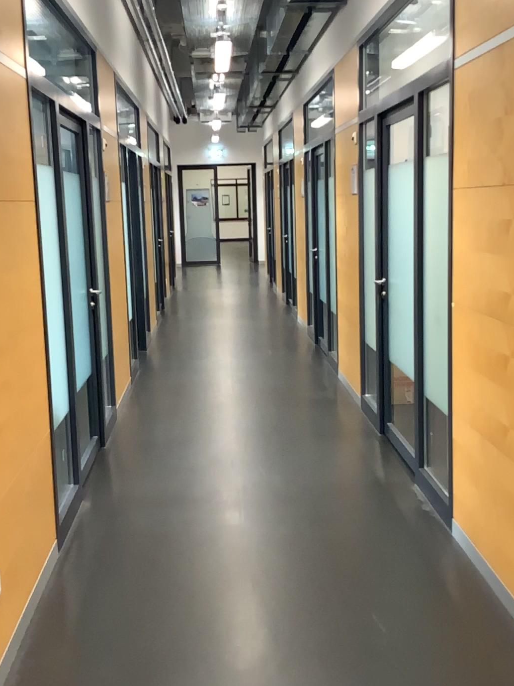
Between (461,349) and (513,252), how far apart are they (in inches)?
24.5

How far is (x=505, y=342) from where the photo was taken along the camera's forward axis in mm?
2929

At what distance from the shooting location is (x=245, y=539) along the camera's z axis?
12.1 feet

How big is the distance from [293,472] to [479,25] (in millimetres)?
2598

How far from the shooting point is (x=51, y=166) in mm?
3714

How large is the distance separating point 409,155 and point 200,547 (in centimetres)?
251

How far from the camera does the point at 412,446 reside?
15.4 ft

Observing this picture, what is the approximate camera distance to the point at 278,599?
313 cm

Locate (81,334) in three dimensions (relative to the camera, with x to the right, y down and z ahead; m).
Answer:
(-0.95, -0.05, 4.29)

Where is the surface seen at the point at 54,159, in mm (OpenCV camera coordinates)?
(-984, -893, 3810)

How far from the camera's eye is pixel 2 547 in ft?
8.96

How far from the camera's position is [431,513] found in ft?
12.8

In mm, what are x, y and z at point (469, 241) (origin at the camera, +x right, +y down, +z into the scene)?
(842, -404, 3135)

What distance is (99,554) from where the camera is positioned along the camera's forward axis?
3.56 meters

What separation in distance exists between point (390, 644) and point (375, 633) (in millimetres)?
83

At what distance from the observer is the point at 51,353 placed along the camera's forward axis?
137 inches
